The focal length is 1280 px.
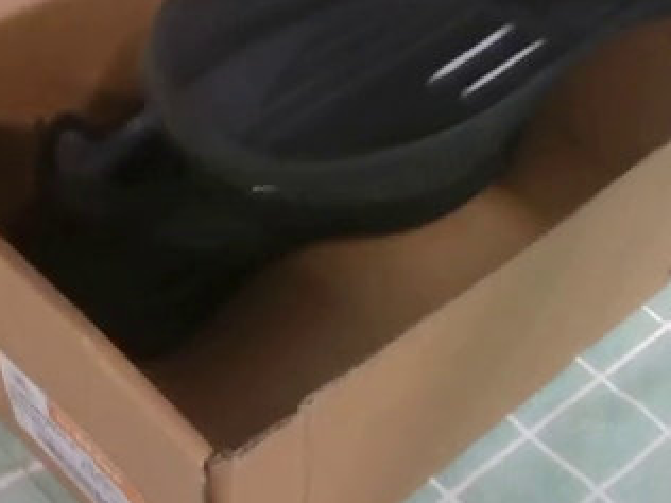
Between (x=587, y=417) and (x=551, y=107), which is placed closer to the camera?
(x=587, y=417)

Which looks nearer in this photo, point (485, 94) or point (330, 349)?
point (485, 94)

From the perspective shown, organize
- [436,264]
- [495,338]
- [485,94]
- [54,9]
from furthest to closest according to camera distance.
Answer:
[436,264]
[54,9]
[495,338]
[485,94]

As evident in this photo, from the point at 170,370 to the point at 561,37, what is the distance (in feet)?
0.766

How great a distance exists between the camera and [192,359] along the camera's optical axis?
1.752 feet

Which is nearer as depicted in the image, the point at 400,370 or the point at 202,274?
the point at 400,370

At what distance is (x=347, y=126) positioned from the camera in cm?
38.4

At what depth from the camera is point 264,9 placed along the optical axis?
0.381 metres

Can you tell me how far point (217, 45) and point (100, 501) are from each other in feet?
0.590

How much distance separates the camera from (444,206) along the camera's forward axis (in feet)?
1.872

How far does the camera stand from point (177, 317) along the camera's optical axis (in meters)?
0.526

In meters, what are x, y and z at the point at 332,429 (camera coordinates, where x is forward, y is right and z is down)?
(0.402, -0.001, 0.056)

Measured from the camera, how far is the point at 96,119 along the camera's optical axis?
54.5cm

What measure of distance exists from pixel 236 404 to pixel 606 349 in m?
0.160

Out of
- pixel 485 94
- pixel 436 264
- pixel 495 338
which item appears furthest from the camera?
pixel 436 264

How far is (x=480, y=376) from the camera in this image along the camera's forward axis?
0.467m

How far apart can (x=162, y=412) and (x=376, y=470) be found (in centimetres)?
10.3

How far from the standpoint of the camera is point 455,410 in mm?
472

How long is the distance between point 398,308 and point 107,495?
157 mm

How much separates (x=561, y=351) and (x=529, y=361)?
0.092ft

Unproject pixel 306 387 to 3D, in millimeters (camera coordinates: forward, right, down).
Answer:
(525, -12, 56)

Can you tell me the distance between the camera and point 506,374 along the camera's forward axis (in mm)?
487

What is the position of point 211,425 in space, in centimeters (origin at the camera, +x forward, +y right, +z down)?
(51.3, -4.9, 6.9)
